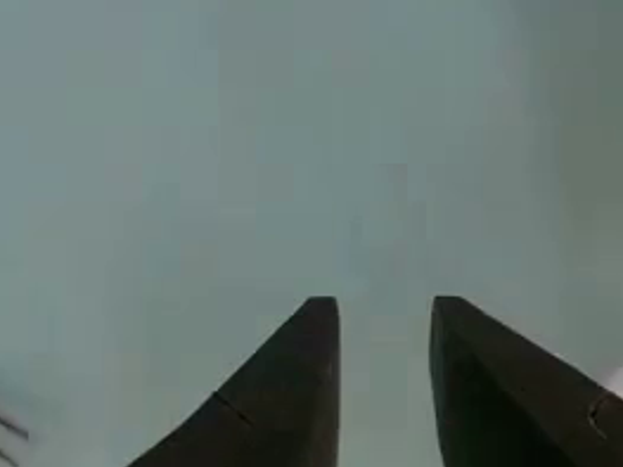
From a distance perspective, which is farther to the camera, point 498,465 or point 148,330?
point 148,330

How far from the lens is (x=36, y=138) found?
20.0cm

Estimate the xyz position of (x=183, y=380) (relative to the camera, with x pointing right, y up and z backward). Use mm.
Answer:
(-33, -38, -201)

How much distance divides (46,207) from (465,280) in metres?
0.111

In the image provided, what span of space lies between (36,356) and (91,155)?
2.11 inches

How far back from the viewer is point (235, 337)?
0.201 m

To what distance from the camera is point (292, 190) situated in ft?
0.661

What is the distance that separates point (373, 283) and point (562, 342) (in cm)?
5.3

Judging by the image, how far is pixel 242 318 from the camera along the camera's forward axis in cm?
20.1

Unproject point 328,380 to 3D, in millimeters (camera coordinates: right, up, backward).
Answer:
(2, -16, -83)

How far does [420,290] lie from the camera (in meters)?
0.202

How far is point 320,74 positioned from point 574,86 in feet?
0.222

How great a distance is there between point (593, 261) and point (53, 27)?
0.155 m

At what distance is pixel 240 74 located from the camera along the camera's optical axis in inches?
7.91

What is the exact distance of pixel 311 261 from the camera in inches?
7.94

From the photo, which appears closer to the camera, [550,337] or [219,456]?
[219,456]

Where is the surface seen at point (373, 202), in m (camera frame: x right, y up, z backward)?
(0.016, 0.008, -0.202)

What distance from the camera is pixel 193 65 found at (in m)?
0.201

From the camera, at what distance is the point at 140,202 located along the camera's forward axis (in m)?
0.201

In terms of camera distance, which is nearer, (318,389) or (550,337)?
(318,389)

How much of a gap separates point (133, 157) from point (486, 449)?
14.1 centimetres
